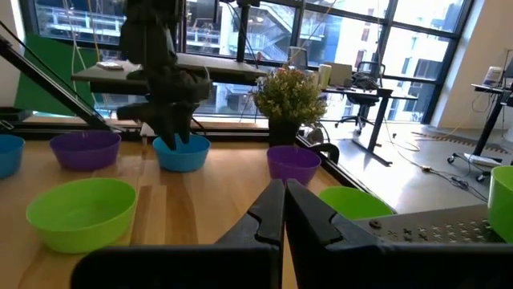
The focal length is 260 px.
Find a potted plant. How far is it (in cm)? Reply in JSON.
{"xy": [285, 93], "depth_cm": 61.2}
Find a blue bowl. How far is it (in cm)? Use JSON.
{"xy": [184, 160], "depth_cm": 51.9}
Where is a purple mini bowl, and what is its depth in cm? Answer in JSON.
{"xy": [88, 144], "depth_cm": 55.2}
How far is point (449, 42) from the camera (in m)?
4.222
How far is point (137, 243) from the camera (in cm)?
33.7
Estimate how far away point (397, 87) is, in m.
4.281
